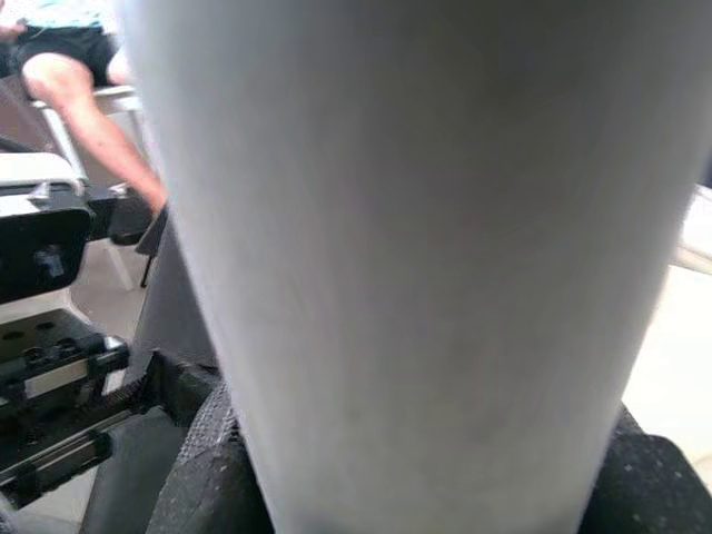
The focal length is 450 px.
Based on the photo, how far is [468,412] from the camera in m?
0.053

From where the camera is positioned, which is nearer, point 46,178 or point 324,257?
point 324,257

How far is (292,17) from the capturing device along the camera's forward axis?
0.038m

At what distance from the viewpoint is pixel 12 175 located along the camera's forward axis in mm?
153

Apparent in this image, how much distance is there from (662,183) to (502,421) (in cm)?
3.1

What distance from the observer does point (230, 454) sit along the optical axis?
0.205 feet

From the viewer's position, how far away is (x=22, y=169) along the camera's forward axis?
157 millimetres

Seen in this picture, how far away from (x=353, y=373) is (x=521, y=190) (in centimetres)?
2.7

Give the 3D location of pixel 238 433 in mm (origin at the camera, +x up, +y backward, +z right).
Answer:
(-24, -66, -18)

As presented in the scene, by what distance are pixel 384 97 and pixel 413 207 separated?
0.010m

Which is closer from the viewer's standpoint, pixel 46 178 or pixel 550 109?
pixel 550 109

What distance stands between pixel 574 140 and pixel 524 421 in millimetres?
33

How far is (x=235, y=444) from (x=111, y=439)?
0.457 ft

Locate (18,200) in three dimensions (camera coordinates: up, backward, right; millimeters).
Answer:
(21, -142, -107)

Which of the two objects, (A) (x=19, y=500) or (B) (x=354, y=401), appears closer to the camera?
(B) (x=354, y=401)

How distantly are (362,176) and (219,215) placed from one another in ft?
0.057

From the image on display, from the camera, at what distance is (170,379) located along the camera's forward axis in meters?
0.174

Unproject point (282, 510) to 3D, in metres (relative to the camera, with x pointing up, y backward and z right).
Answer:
(-0.032, -0.061, -0.011)

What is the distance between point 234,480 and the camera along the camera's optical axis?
2.38 inches

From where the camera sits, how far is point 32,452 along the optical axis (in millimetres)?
148

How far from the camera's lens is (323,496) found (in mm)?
60
